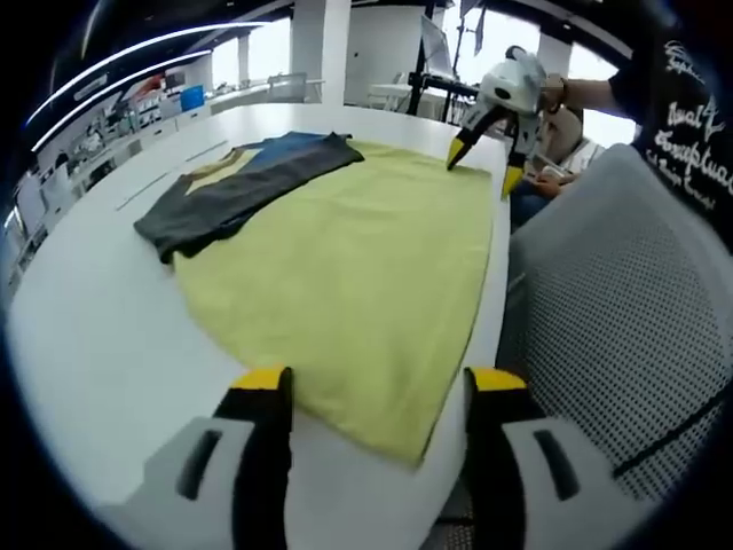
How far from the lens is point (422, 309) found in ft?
0.510

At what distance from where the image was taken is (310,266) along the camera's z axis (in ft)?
0.576

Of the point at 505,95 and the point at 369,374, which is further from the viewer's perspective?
the point at 505,95

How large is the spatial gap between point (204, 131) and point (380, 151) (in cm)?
63.4

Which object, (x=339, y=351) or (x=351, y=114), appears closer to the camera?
(x=339, y=351)

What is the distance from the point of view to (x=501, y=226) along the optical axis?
238 mm

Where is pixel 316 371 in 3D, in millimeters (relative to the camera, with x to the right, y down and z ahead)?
(-33, 56, 121)

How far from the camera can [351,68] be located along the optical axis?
3505mm

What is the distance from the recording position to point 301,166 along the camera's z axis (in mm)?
288

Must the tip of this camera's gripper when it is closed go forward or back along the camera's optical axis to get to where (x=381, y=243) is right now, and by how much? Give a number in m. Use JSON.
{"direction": "forward", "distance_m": 0.074}

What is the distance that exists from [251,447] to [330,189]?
0.252 metres

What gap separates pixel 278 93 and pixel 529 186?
2761 mm

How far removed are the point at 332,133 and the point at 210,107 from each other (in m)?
2.643

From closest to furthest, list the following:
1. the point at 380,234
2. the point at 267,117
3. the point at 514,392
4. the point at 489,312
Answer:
1. the point at 514,392
2. the point at 489,312
3. the point at 380,234
4. the point at 267,117

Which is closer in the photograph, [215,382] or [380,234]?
[215,382]

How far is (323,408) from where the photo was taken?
107 mm

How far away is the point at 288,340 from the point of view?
132mm

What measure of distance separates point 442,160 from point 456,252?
0.222 m

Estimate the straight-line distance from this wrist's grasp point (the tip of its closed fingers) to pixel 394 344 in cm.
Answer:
2.0

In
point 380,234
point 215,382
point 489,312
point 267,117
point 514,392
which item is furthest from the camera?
point 267,117

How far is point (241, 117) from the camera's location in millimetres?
604

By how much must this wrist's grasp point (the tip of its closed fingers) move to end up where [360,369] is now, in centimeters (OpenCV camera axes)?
(-0.6, 0.4, 0.0)

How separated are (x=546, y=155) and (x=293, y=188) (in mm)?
1771

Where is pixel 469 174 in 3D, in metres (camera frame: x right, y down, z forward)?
(0.139, -0.142, 0.322)

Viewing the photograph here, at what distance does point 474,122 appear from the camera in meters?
0.270

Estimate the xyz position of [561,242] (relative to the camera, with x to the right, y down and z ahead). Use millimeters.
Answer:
(156, -23, 158)

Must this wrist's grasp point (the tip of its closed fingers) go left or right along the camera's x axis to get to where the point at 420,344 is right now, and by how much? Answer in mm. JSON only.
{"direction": "right", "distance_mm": 29}
